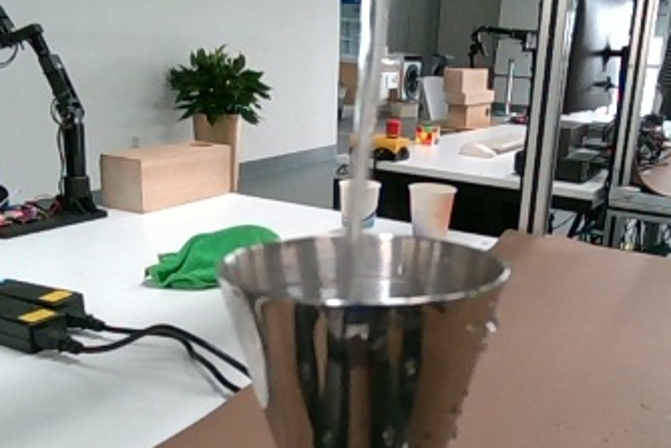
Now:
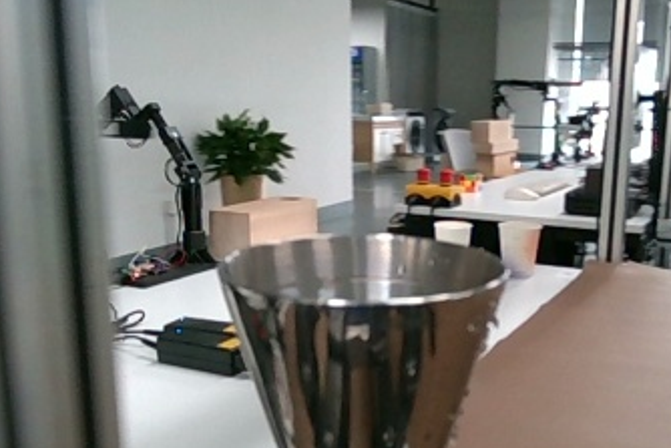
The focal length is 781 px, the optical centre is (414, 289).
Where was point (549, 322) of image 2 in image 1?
hidden
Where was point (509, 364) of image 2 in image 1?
hidden
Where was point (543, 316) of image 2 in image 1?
hidden
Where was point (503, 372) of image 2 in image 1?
hidden
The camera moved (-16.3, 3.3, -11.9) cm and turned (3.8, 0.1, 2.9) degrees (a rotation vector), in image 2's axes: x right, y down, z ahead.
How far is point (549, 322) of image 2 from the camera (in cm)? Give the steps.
Same point in image 1: hidden, so can't triangulate
Estimated depth ~ 105.0 cm
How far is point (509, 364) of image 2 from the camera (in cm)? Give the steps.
Same point in image 1: hidden, so can't triangulate
Estimated depth ~ 88.2 cm
